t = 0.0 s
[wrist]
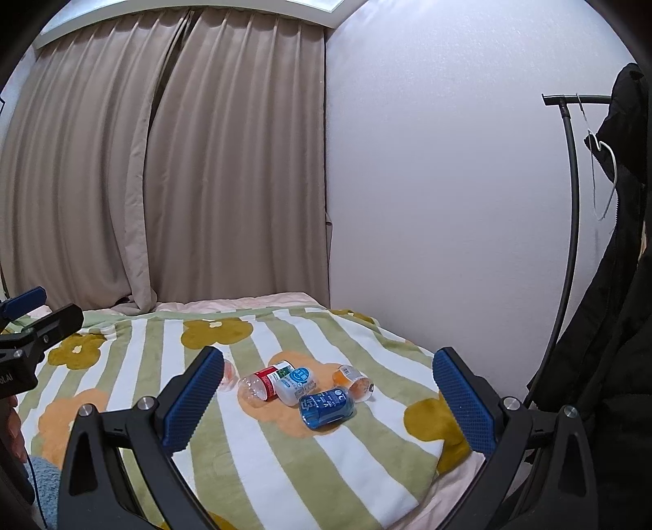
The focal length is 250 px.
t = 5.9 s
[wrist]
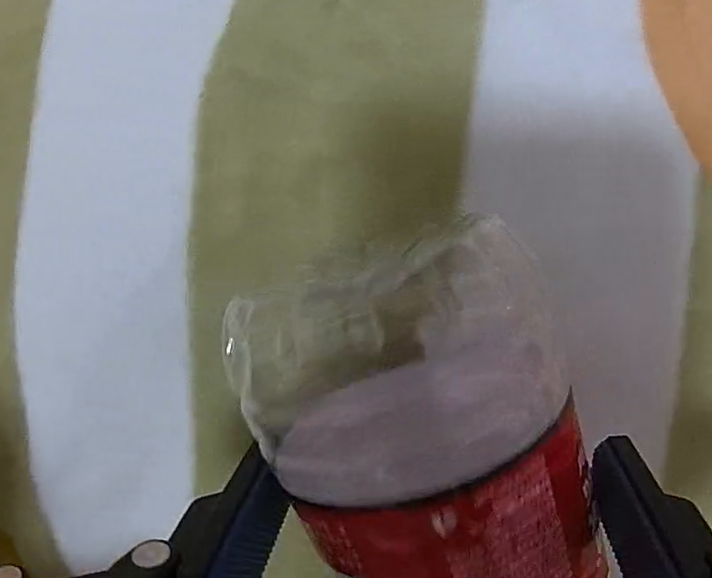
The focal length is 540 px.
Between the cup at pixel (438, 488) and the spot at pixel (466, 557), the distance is 1.4cm.
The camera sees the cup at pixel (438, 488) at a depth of 8.0cm.
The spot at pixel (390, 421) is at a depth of 8.5cm.
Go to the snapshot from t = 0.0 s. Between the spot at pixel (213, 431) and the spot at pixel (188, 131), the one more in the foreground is the spot at pixel (213, 431).
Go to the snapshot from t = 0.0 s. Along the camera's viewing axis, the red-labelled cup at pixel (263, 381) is 47.1cm out.
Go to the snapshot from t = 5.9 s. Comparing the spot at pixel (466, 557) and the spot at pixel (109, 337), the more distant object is the spot at pixel (109, 337).
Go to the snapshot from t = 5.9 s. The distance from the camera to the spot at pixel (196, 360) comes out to 12.5cm.
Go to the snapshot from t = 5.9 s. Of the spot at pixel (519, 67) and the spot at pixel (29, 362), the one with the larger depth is the spot at pixel (29, 362).
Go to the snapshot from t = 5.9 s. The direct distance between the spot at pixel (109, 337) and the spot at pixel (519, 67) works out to 11.8cm.
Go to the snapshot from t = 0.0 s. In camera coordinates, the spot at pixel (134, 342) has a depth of 61.4cm.
